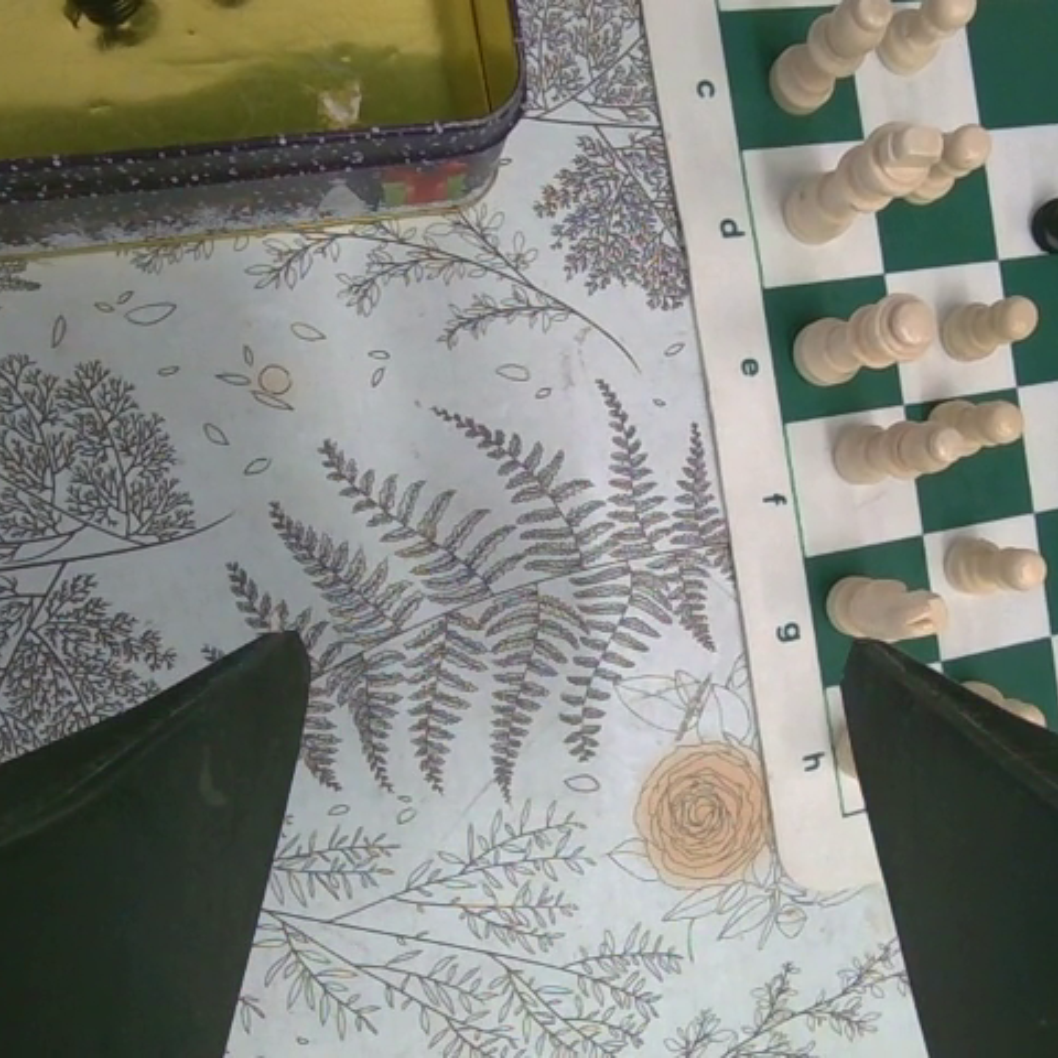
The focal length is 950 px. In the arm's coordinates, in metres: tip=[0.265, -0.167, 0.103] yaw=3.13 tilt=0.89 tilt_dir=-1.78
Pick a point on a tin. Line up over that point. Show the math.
Tin: pixel (98, 177)
Going straight down, the gripper lands at: (498, 610)
Gap right in the image ≈ -0.083 m
Gap up in the image ≈ 0.086 m
Image right, in the arm's axes = (cos(yaw), sin(yaw)) = (cos(3.13), sin(3.13)) = (-1.000, 0.012)
Image up, in the arm's axes = (-sin(yaw), cos(yaw)) = (-0.012, -1.000)
Move = gap right * image right + gap up * image up = -0.083 * (-1.000, 0.012) + 0.086 * (-0.012, -1.000) = (0.082, -0.087) m
Goal = tip + move = (0.265, -0.167) + (0.082, -0.087) = (0.347, -0.254) m
Length of the move = sqrt(0.082^2 + (-0.087)^2) = 0.120 m
Lined up already (within 0.02 m)? 0.120 >= 0.02, so no
